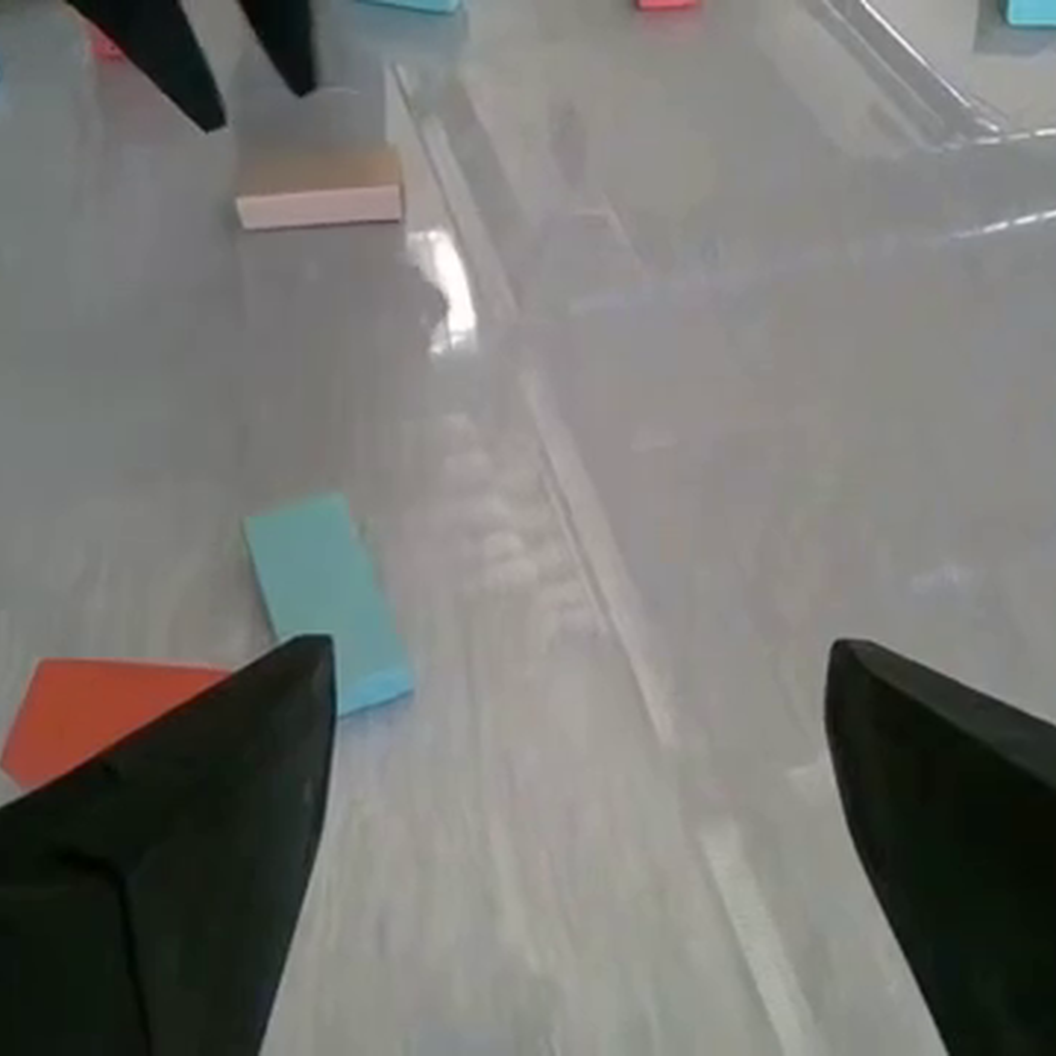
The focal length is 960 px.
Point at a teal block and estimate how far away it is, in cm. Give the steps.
Position in the image: (324, 599)
Opposite edges: (275, 626), (376, 587)
Size in the image = √((376 - 275)² + (626 - 587)²) = 108 px
Physical size ≈ 2.8 cm
Depth = focal length × physical size / size in the image = 960 × 2.8 / 108 = 24.9 cm
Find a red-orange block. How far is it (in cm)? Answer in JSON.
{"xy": [95, 699], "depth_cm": 23.5}
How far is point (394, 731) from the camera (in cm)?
24.4
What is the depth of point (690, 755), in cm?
23.7
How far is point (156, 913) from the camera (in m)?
0.06
